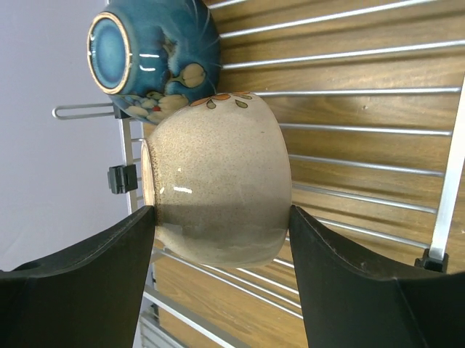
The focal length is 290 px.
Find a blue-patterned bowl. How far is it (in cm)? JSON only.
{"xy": [154, 48], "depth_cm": 20.7}
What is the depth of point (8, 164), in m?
0.322
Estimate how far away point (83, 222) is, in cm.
40.4
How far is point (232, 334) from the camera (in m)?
0.381
